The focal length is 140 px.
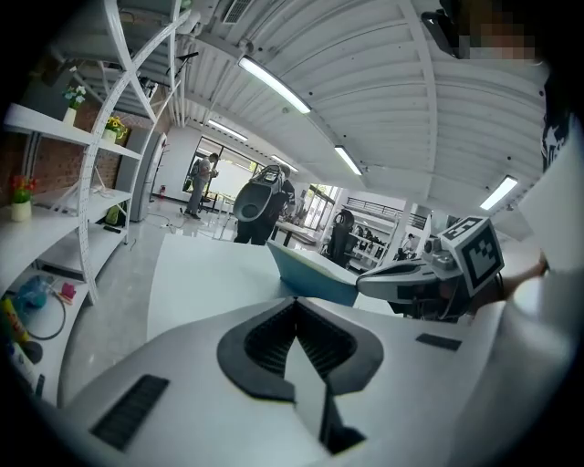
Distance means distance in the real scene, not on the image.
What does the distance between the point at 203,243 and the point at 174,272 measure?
192 millimetres

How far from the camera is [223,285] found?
270 millimetres

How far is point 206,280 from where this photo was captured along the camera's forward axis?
0.853ft

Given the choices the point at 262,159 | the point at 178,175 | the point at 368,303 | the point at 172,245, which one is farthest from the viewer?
the point at 262,159

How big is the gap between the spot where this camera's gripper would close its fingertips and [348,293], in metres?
0.128

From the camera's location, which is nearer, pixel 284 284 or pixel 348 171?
pixel 284 284

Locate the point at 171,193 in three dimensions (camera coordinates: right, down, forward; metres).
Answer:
(-4.061, -1.261, 3.632)

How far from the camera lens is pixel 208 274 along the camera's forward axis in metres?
0.282

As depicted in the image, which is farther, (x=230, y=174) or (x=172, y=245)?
(x=230, y=174)

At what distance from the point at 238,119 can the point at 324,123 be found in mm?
2242

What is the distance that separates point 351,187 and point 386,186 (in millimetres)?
1121

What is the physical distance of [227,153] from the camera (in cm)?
430.2

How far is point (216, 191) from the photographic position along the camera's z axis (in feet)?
14.689

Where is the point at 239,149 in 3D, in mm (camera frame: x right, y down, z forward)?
(-1919, -2974, 4351)

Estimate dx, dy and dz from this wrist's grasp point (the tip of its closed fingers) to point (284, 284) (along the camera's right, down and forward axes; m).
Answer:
(-0.032, 0.095, 0.262)

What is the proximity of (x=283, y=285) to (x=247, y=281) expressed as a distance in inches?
3.91

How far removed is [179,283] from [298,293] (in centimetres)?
27.5

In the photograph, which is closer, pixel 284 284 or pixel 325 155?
pixel 284 284

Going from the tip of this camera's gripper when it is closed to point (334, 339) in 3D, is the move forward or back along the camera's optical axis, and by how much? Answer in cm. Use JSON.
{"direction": "back", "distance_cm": 4.2}

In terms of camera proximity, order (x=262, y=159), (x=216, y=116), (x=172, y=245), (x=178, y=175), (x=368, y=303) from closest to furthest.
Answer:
1. (x=172, y=245)
2. (x=368, y=303)
3. (x=216, y=116)
4. (x=178, y=175)
5. (x=262, y=159)

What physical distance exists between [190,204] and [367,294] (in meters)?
4.117

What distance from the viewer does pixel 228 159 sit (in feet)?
14.298

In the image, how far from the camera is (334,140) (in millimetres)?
2526

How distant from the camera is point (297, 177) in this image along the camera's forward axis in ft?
14.970

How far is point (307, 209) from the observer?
180.67 inches

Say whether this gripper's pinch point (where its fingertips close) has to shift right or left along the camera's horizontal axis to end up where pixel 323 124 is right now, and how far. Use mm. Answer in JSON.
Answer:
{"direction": "right", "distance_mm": 577}

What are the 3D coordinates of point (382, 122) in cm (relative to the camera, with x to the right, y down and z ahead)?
(146.5, -178.0, 165.7)
